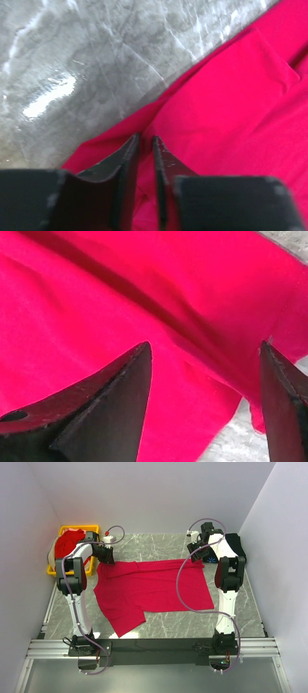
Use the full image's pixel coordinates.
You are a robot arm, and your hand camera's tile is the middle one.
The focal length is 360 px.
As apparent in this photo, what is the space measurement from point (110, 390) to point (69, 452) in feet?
0.087

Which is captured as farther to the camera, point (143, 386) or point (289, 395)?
point (143, 386)

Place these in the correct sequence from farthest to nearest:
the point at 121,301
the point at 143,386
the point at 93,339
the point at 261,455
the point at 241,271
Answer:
the point at 261,455 → the point at 93,339 → the point at 121,301 → the point at 241,271 → the point at 143,386

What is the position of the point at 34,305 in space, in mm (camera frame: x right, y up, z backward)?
(-64, 23, -206)

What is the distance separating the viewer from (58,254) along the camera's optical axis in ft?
0.599

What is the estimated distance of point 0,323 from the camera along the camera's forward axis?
0.737 ft

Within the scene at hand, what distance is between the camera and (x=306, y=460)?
6.7 centimetres

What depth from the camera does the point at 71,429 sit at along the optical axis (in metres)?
0.076

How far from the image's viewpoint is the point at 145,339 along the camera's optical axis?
201 millimetres

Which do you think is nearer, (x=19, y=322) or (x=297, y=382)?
(x=297, y=382)

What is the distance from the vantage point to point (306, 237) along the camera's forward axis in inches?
5.91

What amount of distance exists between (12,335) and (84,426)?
0.531 ft

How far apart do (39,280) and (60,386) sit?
71mm

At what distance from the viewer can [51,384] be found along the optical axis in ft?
0.784

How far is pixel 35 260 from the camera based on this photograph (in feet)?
0.618

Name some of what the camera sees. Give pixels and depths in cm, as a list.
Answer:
- red cloth [54, 254]: 18.3 cm

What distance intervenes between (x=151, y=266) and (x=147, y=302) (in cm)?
2.0

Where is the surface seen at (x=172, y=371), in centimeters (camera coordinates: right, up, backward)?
(1.1, -1.4, -20.8)
